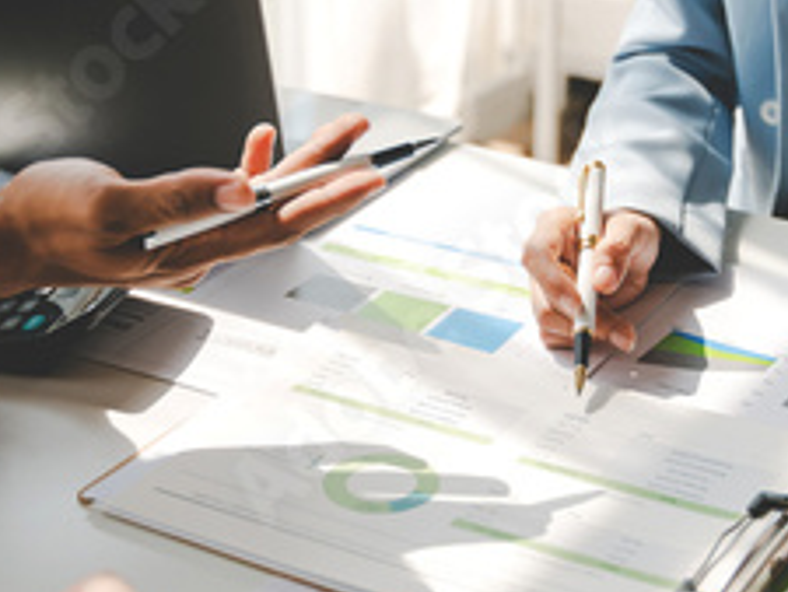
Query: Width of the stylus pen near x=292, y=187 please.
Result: roughly 0.008 m
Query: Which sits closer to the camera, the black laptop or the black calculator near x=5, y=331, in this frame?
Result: the black calculator
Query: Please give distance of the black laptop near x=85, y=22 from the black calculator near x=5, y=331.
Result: roughly 0.218 m
